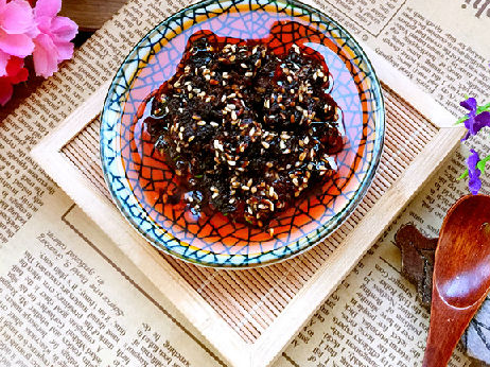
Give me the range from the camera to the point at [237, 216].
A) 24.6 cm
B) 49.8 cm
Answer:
B) 49.8 cm
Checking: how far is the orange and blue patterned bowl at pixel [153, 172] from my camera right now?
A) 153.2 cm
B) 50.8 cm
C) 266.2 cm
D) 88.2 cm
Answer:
B) 50.8 cm
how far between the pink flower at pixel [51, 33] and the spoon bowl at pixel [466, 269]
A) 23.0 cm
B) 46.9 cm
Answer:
A) 23.0 cm
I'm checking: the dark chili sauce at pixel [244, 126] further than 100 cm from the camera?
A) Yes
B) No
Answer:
B) No
